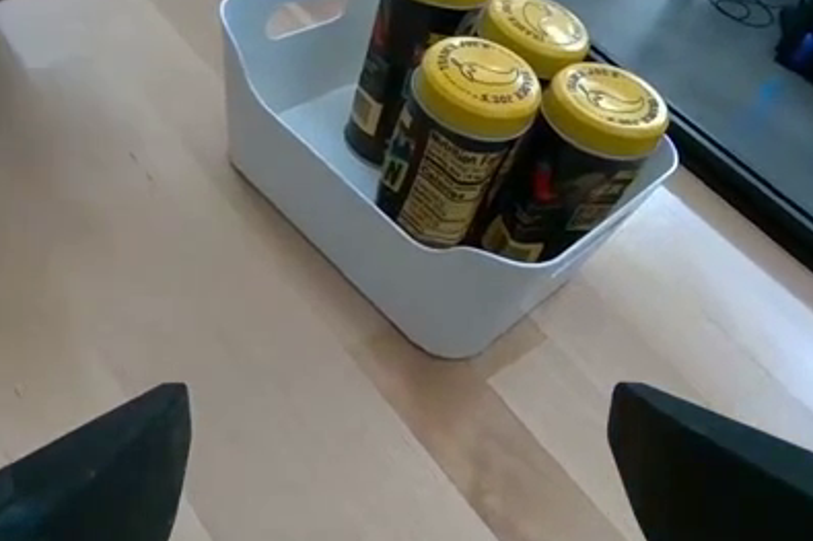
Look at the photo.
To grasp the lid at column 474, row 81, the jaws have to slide right.
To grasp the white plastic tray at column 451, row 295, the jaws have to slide right.
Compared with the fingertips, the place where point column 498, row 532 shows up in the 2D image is lower.
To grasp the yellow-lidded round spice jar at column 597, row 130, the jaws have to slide right.
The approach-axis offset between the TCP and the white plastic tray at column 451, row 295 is 161 mm.
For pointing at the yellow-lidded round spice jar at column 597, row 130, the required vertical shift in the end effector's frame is up.
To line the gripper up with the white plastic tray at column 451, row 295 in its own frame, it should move 33 mm to the right and 36 mm down.
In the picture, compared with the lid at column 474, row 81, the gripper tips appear lower.
